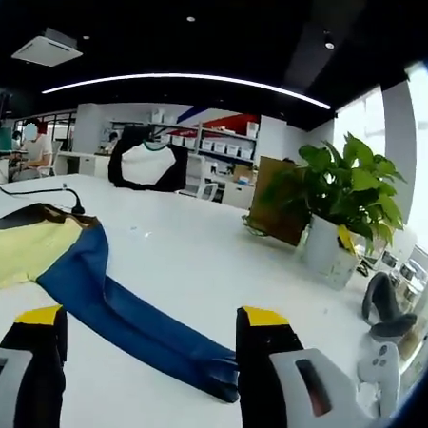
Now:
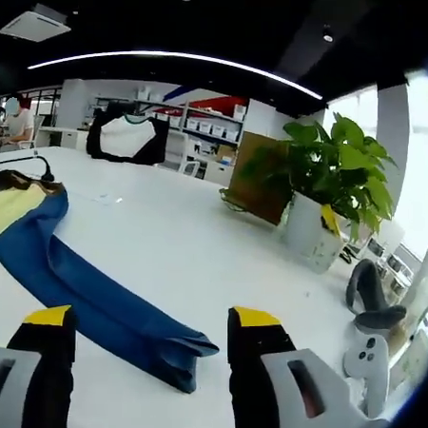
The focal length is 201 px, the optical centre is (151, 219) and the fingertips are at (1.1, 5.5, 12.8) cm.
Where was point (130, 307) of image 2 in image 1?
[179, 335]
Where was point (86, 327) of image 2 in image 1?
[141, 354]
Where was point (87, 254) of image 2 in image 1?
[133, 287]
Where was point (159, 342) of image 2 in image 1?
[207, 363]
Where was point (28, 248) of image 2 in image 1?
[77, 283]
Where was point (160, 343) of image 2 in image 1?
[208, 364]
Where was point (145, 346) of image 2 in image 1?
[195, 368]
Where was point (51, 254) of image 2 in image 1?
[102, 289]
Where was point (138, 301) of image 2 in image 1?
[186, 329]
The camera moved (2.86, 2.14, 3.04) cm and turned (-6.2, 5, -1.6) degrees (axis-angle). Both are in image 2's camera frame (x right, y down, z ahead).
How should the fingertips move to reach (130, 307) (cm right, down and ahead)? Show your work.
Same point in image 1: (179, 335)
Lens distortion: too large to triangulate
Estimated depth ≈ 17.3 cm
Right of the camera ≈ -2.0 cm
Down from the camera ≈ 8.2 cm
From the fingertips = (right, down, depth) − fingertips = (-2.0, 8.2, 17.3) − (1.1, 5.5, 12.8) = (-3.1, 2.7, 4.5) cm
Would closing now pinch that exact spot? no
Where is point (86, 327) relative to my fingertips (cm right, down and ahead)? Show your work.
Same point in image 1: (141, 354)
Lens distortion: too large to triangulate
Estimated depth ≈ 14.5 cm
Right of the camera ≈ -5.5 cm
Down from the camera ≈ 9.2 cm
From the fingertips = (right, down, depth) − fingertips = (-5.5, 9.2, 14.5) − (1.1, 5.5, 12.8) = (-6.6, 3.7, 1.7) cm
Would closing now pinch that exact spot? no
